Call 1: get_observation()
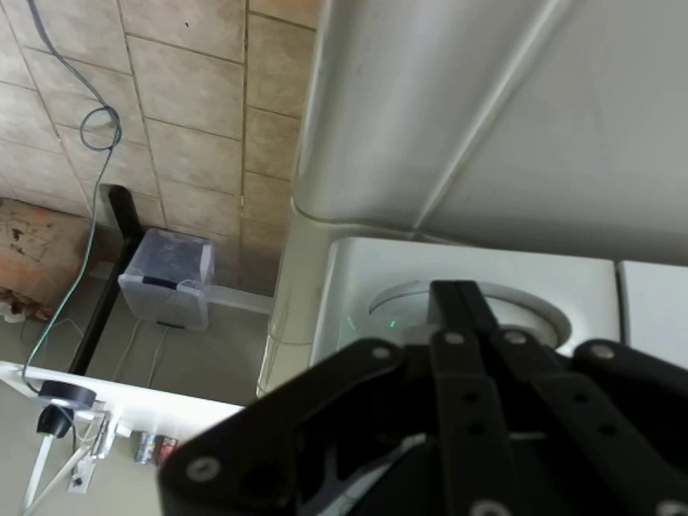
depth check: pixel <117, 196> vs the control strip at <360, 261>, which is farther pixel <117, 196>
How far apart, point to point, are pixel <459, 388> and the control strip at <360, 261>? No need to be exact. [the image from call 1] about 9 centimetres
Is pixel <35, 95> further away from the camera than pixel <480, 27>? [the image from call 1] yep
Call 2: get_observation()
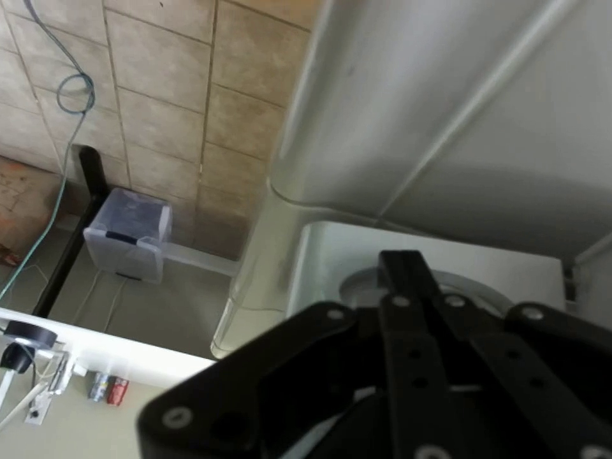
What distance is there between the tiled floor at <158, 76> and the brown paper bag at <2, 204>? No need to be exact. about 104 centimetres
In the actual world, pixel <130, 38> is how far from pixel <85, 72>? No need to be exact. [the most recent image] about 27 centimetres
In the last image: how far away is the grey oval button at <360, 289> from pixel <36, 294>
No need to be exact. about 246 centimetres
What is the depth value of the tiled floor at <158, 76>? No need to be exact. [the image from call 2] about 150 centimetres
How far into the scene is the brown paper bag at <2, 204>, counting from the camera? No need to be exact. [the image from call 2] about 202 centimetres
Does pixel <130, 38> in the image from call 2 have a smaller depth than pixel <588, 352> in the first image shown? nope
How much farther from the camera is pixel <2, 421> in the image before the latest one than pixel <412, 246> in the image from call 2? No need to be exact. 206 centimetres
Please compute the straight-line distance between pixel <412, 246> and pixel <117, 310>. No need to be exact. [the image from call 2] about 251 centimetres
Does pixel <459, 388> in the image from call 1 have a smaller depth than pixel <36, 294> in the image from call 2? yep
